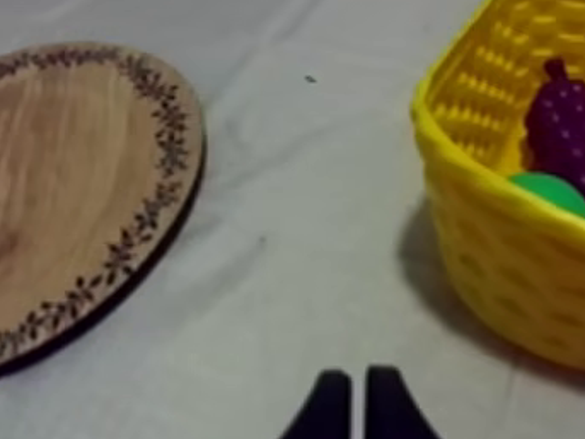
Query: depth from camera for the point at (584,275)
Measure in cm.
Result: Depth: 22.5 cm.
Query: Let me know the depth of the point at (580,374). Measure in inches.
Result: Close to 11.0 in.
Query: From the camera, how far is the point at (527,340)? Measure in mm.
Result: Somewhere near 276 mm.
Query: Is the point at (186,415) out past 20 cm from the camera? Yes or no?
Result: yes
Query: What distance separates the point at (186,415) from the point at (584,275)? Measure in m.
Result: Roughly 0.180 m in a straight line.
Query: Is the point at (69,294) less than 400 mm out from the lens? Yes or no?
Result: yes
